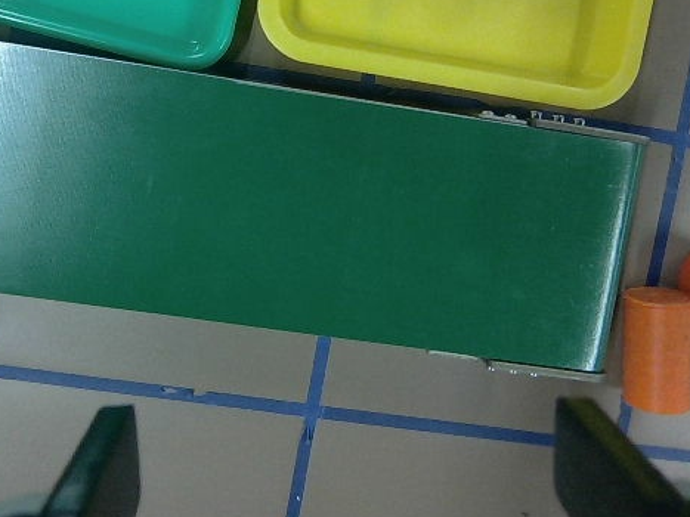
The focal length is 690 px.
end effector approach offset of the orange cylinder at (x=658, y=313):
310 millimeters.
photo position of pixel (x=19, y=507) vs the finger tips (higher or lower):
Lower.
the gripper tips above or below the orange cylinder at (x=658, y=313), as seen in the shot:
Below.
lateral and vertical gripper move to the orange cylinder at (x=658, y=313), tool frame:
241 millimeters right and 77 millimeters down.
